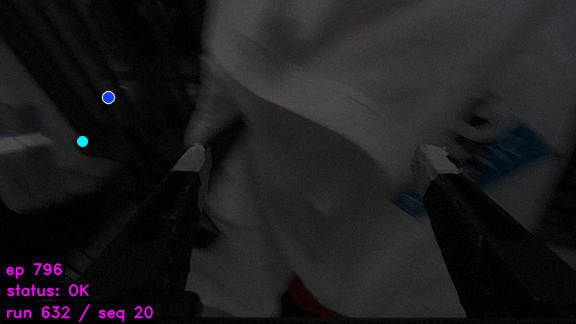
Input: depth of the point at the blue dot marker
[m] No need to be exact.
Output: 1.1
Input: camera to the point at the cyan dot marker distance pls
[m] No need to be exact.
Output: 1.4
